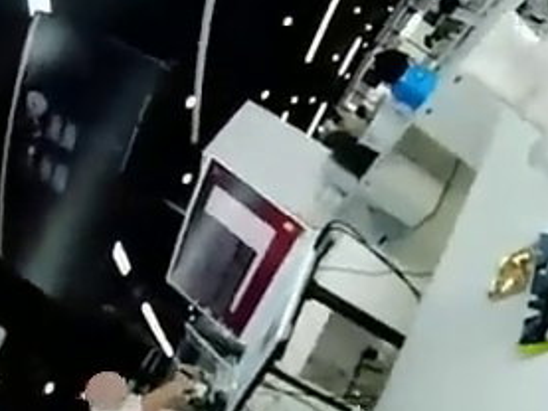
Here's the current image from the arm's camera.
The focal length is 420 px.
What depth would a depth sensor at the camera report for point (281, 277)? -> It's 76.3 cm away.
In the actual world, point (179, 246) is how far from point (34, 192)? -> Around 35.4 cm.
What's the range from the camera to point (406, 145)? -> 377.8 cm from the camera.
